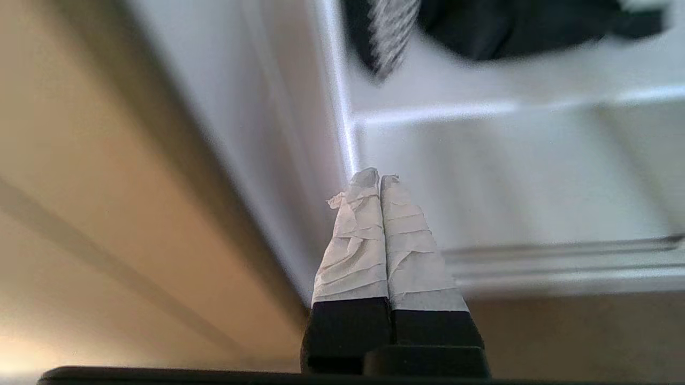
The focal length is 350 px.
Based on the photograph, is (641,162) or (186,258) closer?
(186,258)

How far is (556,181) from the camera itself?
0.96m

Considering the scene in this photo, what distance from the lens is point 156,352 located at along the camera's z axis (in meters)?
0.74

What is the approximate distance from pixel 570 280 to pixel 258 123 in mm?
801

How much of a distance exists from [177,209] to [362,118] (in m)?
0.32

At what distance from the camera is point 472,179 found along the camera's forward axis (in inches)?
39.07

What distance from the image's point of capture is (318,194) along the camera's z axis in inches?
20.65

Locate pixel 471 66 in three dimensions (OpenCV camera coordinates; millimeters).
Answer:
(221, -225, 597)

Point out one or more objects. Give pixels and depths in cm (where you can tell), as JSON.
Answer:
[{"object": "black fabric bag", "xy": [514, 27], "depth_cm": 55.0}, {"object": "tan wooden panel", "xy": [80, 187]}]

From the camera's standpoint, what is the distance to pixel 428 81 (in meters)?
0.59

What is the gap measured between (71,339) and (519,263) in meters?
0.98

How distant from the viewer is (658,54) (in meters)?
0.55

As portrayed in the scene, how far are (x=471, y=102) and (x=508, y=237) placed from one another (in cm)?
47.6

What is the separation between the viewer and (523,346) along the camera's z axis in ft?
2.60

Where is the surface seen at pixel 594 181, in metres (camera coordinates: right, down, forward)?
(0.689, -0.042, 0.945)

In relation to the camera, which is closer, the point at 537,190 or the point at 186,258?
the point at 186,258

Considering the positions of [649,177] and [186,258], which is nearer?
[186,258]

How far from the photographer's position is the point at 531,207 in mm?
919
